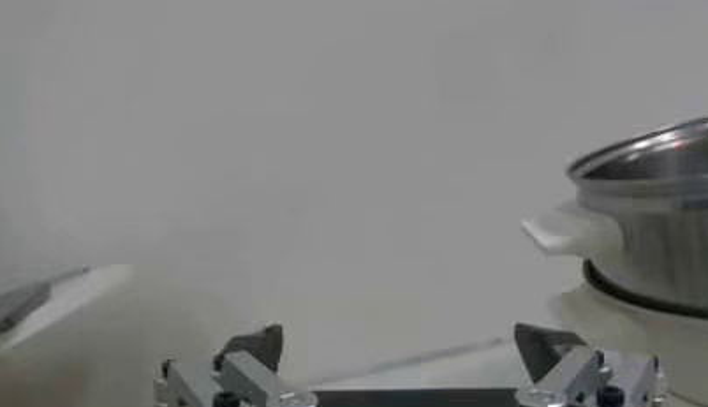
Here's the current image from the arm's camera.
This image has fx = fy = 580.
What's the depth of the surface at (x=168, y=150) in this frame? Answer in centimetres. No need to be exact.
roughly 70 cm
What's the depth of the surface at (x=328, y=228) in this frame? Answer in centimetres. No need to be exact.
roughly 69 cm
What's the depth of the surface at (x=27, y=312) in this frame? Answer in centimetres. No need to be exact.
roughly 45 cm
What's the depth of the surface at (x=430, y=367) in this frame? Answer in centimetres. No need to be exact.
roughly 67 cm
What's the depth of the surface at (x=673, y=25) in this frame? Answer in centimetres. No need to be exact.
roughly 62 cm
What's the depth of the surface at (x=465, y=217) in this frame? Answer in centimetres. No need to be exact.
roughly 67 cm
